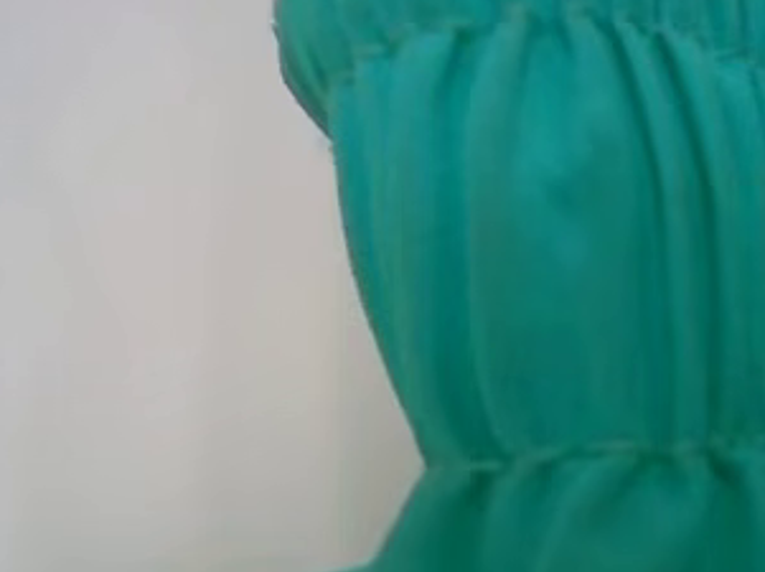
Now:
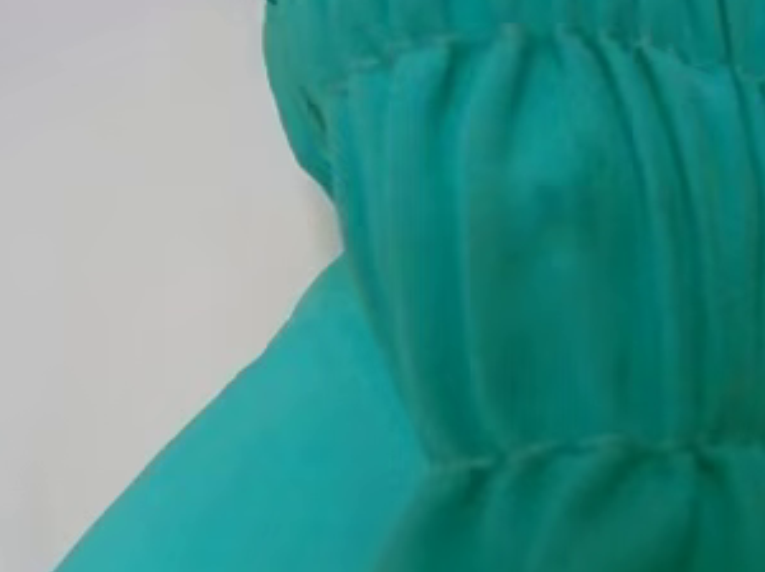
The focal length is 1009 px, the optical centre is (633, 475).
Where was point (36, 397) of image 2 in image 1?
[250, 177]
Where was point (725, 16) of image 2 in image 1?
moved
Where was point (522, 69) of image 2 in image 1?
moved
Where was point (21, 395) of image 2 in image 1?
[235, 173]
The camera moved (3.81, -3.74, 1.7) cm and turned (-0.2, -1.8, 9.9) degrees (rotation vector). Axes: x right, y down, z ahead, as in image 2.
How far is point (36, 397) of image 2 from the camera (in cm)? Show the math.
In image 1: (250, 177)
Lens distortion: too large to triangulate
Depth by eye ~ 21.8 cm
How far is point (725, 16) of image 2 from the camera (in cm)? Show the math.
In image 1: it moved, so can't triangulate
Depth by eye ~ 6.1 cm
